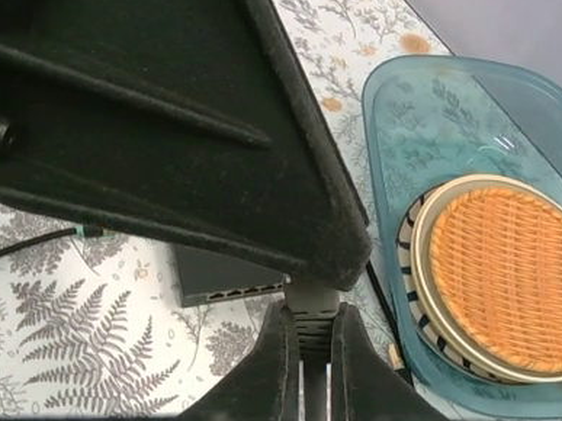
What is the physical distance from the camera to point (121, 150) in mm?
109

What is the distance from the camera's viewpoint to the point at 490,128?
64.6 centimetres

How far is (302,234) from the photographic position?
0.12 m

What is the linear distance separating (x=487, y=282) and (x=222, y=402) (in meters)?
0.45

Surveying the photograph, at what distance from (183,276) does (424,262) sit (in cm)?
20.0

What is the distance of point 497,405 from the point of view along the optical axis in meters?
0.39

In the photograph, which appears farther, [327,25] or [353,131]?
[327,25]

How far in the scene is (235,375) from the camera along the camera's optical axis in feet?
0.31

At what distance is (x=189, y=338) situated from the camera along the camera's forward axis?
0.46m

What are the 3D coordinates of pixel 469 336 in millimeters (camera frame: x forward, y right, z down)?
(438, 150, 100)

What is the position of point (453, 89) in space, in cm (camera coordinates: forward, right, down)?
(61.4, 18.8, -13.1)

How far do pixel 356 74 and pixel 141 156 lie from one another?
58.0cm

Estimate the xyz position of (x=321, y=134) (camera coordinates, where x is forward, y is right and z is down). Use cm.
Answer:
(11.2, 0.8, -1.5)

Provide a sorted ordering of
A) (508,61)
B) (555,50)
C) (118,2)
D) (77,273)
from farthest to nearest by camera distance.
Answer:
(508,61) > (555,50) > (77,273) > (118,2)

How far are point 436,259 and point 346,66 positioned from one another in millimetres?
290

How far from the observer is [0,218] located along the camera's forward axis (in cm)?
49.0

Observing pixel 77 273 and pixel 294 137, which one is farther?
pixel 77 273

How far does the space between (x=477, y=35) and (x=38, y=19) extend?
68.3cm

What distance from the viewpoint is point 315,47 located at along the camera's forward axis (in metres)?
0.67

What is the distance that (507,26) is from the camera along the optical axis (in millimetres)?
653

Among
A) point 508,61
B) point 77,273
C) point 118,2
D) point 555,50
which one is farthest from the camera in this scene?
point 508,61

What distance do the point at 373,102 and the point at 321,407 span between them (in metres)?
0.44

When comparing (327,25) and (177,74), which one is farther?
(327,25)
